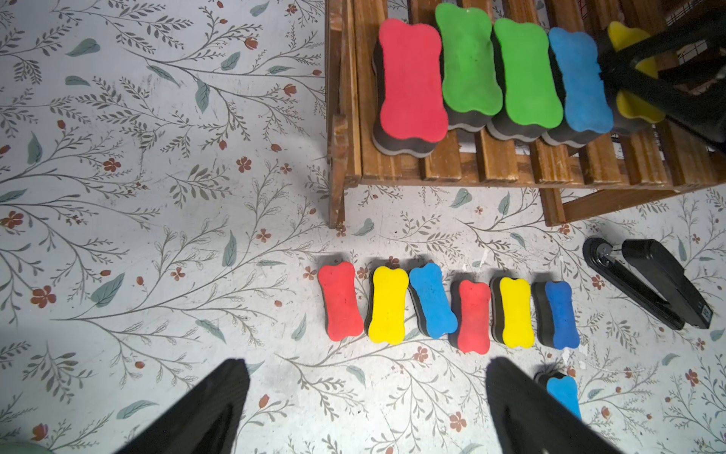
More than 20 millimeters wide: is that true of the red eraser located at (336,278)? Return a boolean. true
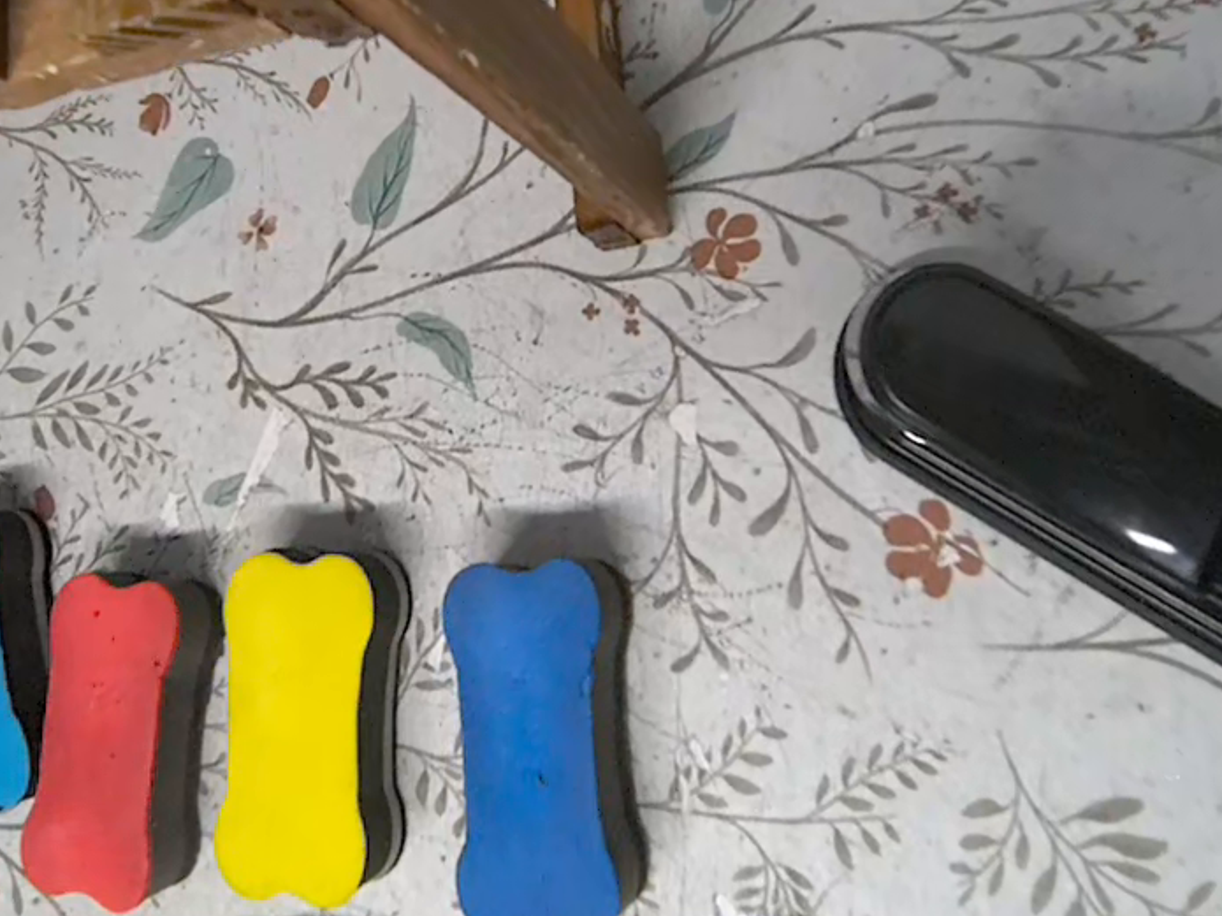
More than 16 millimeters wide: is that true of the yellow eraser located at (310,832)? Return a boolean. true
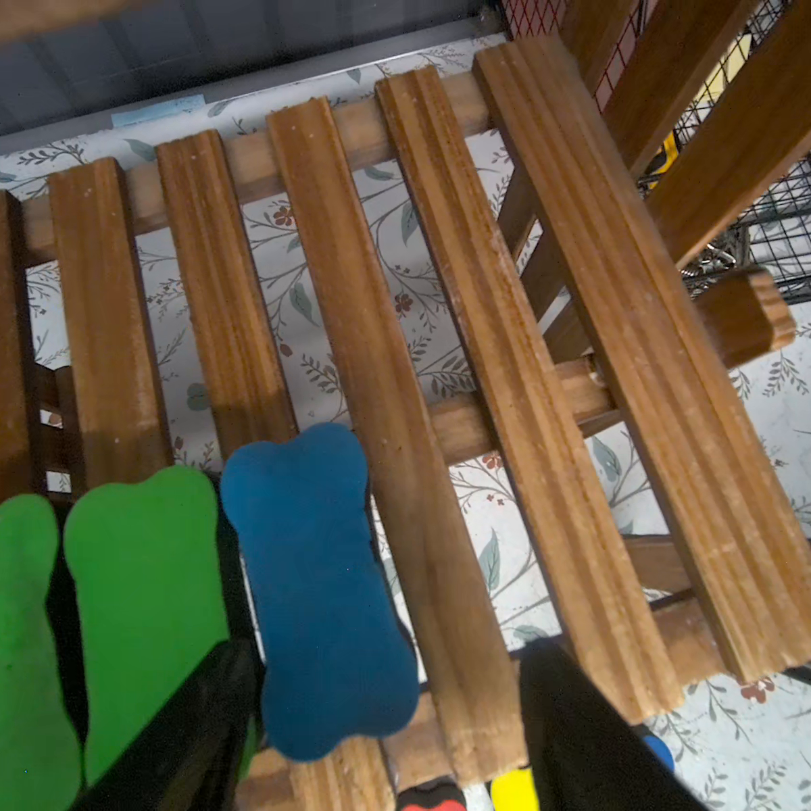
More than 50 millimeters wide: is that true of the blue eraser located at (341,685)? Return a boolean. false
